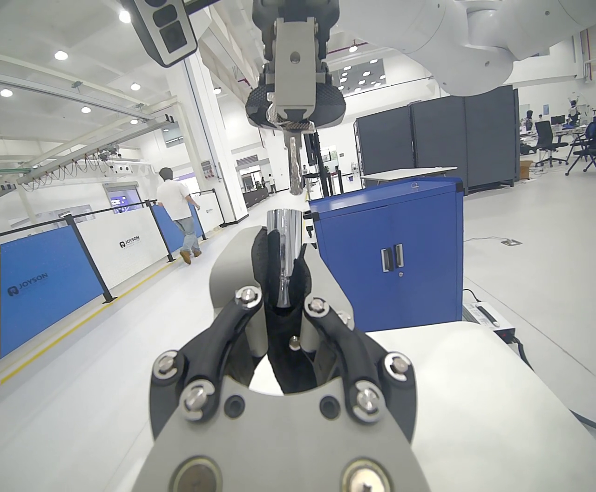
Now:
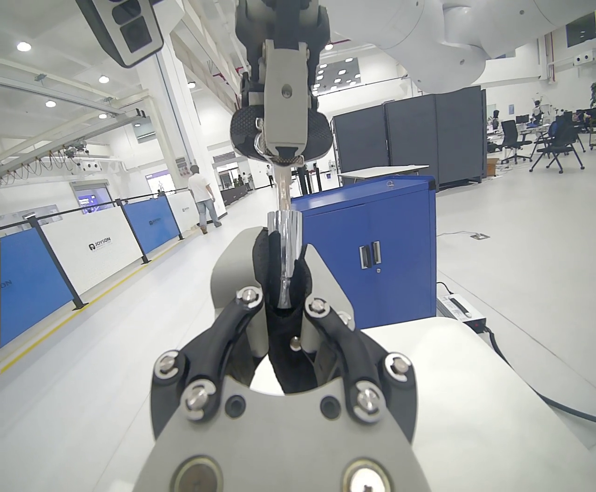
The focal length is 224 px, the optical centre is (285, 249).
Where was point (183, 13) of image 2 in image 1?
[210, 21]
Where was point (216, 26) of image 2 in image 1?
[242, 32]
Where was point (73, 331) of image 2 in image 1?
[102, 323]
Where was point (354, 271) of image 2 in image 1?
[374, 274]
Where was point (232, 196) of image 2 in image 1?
[253, 198]
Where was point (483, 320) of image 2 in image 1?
[512, 330]
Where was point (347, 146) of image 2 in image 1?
[370, 148]
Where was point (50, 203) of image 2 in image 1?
[85, 203]
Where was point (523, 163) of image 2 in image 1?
[558, 166]
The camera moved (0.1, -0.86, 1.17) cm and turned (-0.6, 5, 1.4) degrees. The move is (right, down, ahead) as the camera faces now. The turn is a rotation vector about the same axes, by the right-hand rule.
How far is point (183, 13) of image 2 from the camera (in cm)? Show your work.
Match in image 1: (210, 21)
Lens distortion: too large to triangulate
Depth by eye ≈ 399.9 cm
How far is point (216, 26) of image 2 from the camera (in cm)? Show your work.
Match in image 1: (242, 32)
Lens distortion: too large to triangulate
Depth by eye ≈ 511.6 cm
